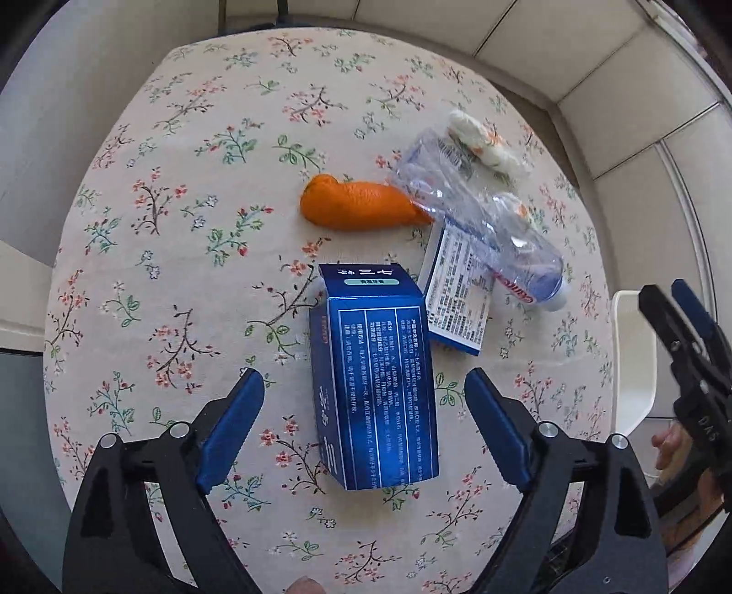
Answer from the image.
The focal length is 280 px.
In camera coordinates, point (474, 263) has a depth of 193 mm.
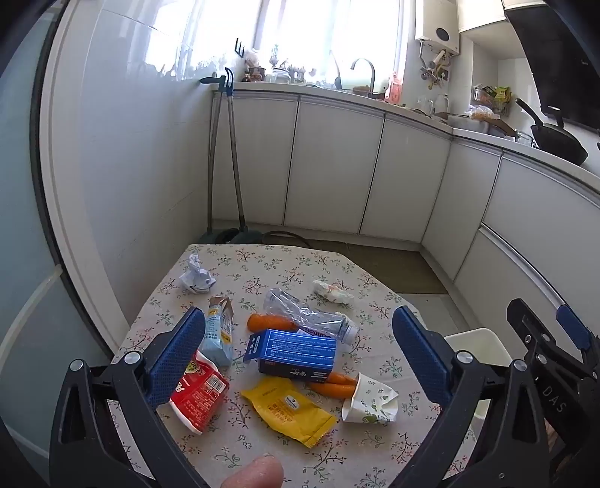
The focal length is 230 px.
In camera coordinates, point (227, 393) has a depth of 279 mm.
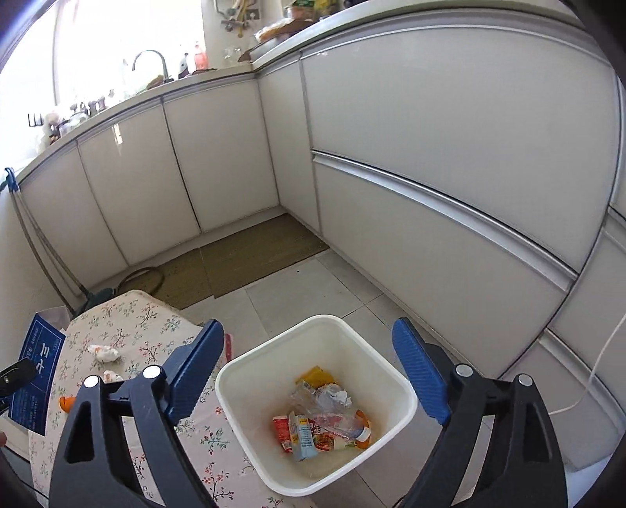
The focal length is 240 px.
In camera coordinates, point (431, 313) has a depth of 493 mm.
